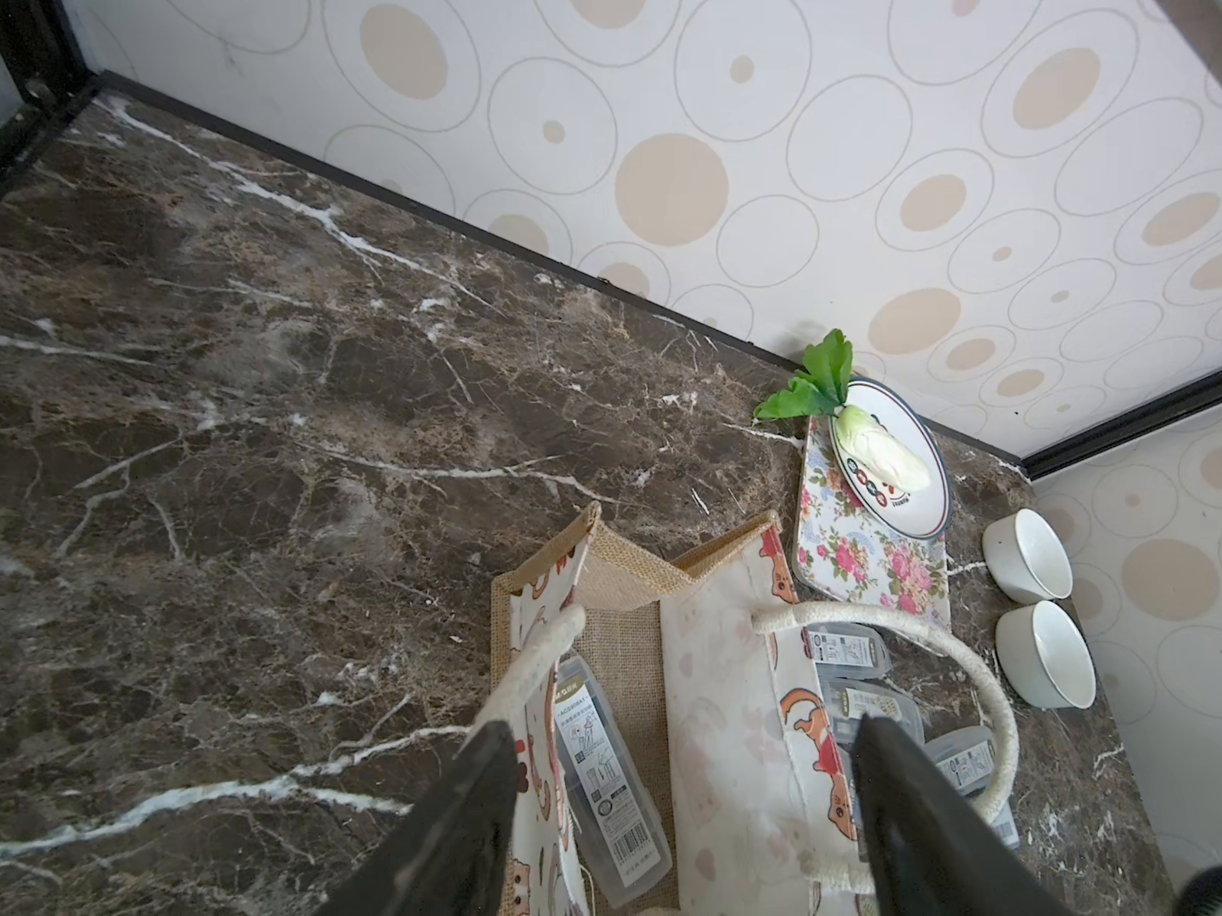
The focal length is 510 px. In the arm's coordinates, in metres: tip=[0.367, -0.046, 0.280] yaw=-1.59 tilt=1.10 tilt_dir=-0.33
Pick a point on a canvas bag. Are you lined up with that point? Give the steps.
Canvas bag: at (703, 662)
Spot straight below the gripper: (444, 775)
Gap right in the image ≈ 0.139 m
Gap up in the image ≈ 0.061 m
Image right, in the arm's axes = (cos(yaw), sin(yaw)) = (cos(-1.59), sin(-1.59)) = (-0.019, -1.000)
Image up, in the arm's axes = (-sin(yaw), cos(yaw)) = (1.000, -0.019)
Move = gap right · image right + gap up · image up = 0.139 · (-0.019, -1.000) + 0.061 · (1.000, -0.019) = (0.058, -0.140) m
Target = tip + move = (0.367, -0.046) + (0.058, -0.140) = (0.425, -0.186) m
Length of the move = √(0.058² + (-0.140)²) = 0.152 m
Lined up (within 0.02 m)? 0.152 ≥ 0.02, so no
